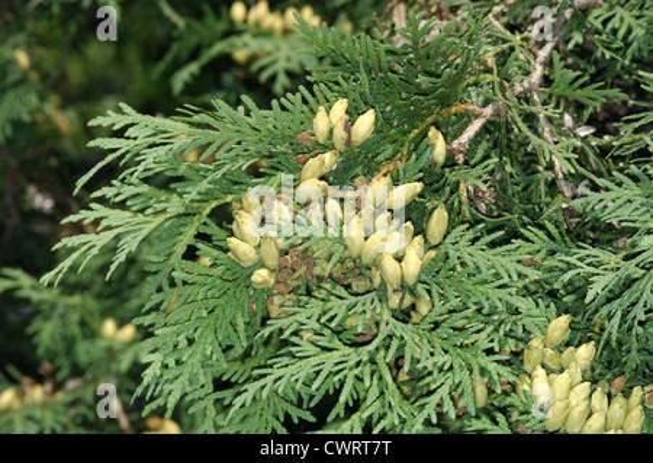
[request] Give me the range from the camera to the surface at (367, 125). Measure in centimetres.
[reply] I'd estimate 27.2 centimeters.
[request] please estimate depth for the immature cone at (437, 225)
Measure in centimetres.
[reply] 27.1 centimeters.
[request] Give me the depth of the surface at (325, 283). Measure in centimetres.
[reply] Close to 27.9 centimeters.
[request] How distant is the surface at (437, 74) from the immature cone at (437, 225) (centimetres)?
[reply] Straight line: 3.9 centimeters.
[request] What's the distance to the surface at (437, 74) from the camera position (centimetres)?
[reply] Around 27.9 centimeters.
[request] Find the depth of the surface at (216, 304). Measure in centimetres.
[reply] It's 27.6 centimeters away.
